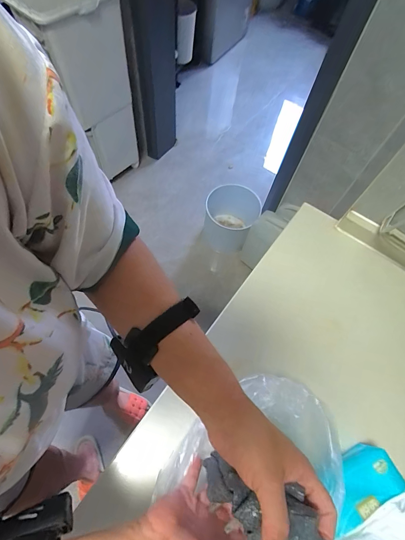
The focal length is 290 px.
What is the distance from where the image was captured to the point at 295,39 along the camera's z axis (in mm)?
1951

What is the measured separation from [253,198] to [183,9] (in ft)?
3.817

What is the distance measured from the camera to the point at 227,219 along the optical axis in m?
1.583

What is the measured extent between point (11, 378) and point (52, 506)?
0.583 feet

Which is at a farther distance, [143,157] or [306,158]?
[143,157]

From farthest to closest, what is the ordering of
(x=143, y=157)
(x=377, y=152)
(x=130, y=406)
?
1. (x=143, y=157)
2. (x=130, y=406)
3. (x=377, y=152)

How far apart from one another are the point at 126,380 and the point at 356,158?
4.028 ft

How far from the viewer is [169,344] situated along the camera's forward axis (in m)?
0.291

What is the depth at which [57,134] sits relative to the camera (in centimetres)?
17.8

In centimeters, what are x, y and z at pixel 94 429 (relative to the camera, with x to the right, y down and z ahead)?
(-43.5, 64.1, 116.3)

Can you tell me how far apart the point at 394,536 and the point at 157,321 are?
1.179ft

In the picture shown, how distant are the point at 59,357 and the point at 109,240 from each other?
0.113 meters

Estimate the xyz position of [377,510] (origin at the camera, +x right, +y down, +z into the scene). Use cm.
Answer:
(21.2, 29.2, 35.6)

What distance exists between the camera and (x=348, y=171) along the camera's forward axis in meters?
1.103

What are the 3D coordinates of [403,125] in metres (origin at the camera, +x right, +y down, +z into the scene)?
(0.576, -0.412, 0.855)

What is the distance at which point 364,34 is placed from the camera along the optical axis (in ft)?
2.398

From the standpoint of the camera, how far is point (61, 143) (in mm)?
183

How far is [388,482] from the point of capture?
374 millimetres

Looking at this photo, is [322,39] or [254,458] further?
[322,39]

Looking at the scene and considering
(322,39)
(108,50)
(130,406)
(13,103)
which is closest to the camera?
(13,103)

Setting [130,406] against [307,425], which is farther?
[130,406]

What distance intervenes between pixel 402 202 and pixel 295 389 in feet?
1.200

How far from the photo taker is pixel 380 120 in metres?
0.888
